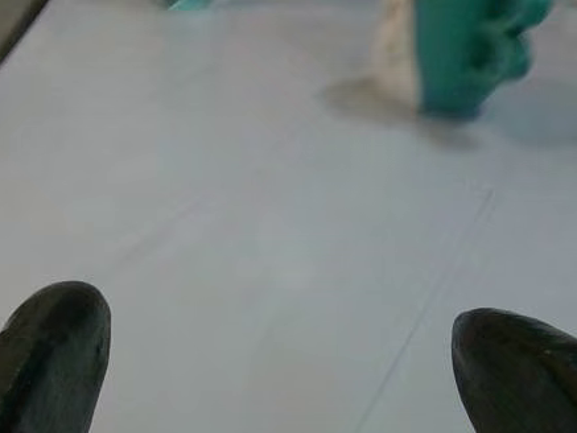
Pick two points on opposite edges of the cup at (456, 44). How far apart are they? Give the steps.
Real size ≈ 8.2 cm
Opposite edges: (374, 44), (528, 44)
Size in pixels = 528 − 374 = 154 px
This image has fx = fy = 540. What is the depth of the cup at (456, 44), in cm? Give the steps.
Distance = focal length × real size / size in pixels = 540 × 8.2 / 154 = 28.8 cm
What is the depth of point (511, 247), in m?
0.218
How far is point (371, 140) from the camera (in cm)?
29.2
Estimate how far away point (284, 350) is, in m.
0.172
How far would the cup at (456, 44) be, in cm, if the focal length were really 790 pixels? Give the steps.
Distance = focal length × real size / size in pixels = 790 × 8.2 / 154 = 42.1 cm
